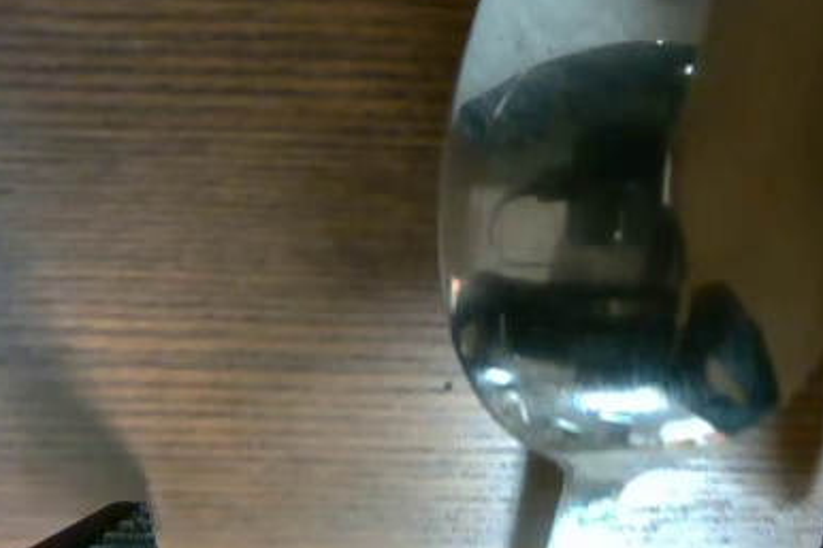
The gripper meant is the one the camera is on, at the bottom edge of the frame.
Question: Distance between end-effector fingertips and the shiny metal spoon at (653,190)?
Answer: 5.4 cm

